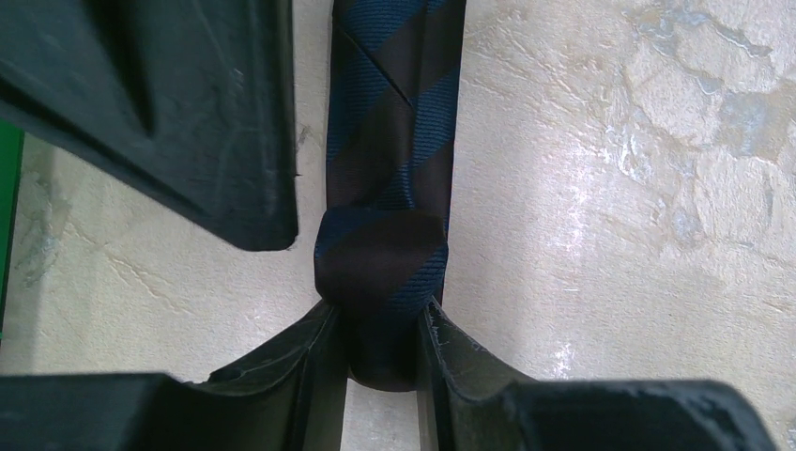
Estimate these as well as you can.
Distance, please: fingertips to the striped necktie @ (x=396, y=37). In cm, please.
About 8.9 cm straight-line.
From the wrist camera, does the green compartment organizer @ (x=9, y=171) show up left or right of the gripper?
That's left.
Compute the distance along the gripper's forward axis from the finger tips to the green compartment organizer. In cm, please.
4.2 cm ahead.
